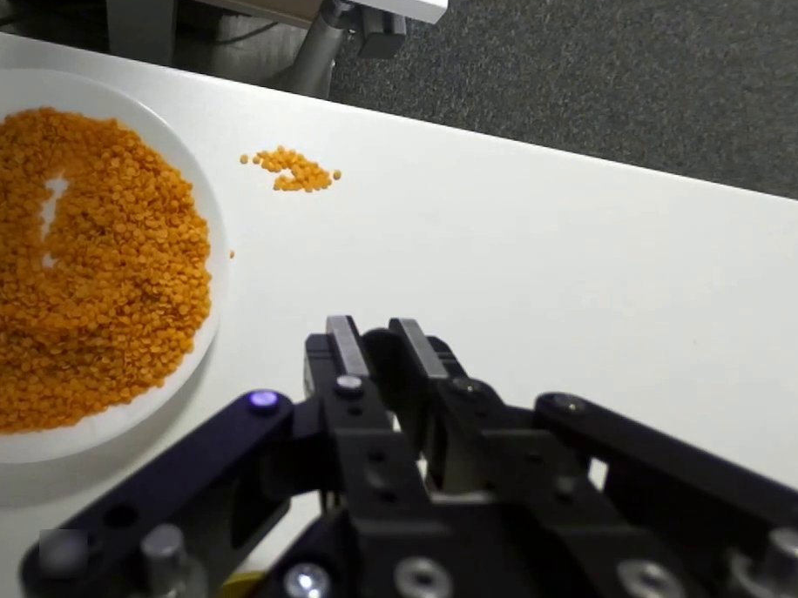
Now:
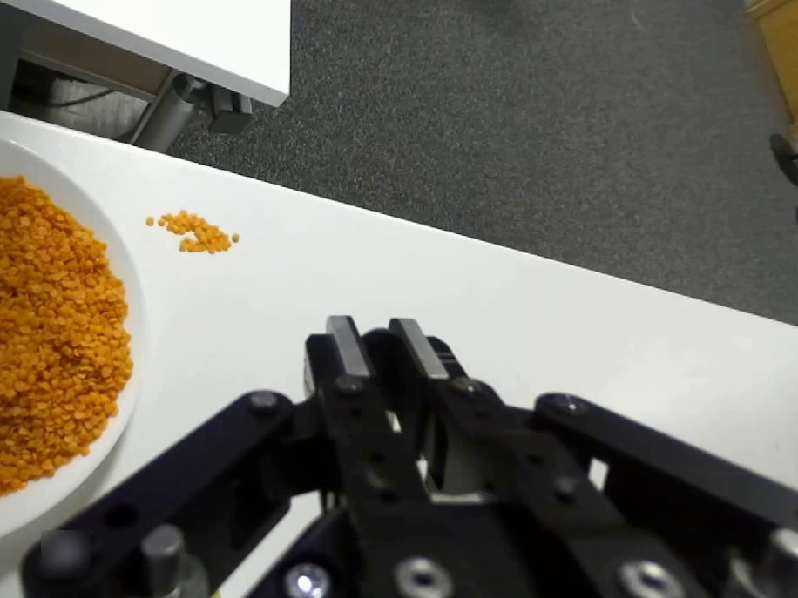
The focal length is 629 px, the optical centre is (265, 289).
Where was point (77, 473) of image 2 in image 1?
[151, 404]
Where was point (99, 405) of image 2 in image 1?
[175, 341]
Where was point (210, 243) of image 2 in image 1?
[307, 181]
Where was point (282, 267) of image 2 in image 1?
[393, 205]
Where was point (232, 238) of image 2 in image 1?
[333, 176]
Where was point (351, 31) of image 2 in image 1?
out of view
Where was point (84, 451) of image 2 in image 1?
[159, 383]
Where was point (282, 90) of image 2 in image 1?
[442, 5]
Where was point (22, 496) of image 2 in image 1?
[101, 418]
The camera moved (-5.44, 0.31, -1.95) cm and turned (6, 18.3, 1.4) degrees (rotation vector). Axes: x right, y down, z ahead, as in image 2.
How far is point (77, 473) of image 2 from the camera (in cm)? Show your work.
In image 1: (151, 404)
Lens distortion: small
Without the rotation = (151, 404) rotated by (-6, -18.3, -1.4) degrees = (-80, 499)
Parallax in x = -80 - 77 = -157 px
Pixels from centre = -80 - 265 = -345 px
Depth = (focal length * move right - pixels from centre * move ahead) / parallax = (629 * (-5.44) - (-345) * (-1.95)) / (-157) = (-3421.76 - 672.75) / (-157) = -4094.51 / (-157) = 26.1 cm
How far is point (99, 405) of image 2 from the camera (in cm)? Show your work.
In image 1: (175, 341)
Lens distortion: small
Without the rotation = (175, 341) rotated by (-6, -18.3, -1.4) degrees = (-49, 423)
Parallax in x = -49 - 99 = -148 px
Pixels from centre = -49 - 265 = -314 px
Depth = (focal length * move right - pixels from centre * move ahead) / parallax = (629 * (-5.44) - (-314) * (-1.95)) / (-148) = (-3421.76 - 612.3) / (-148) = -4034.06 / (-148) = 27.3 cm
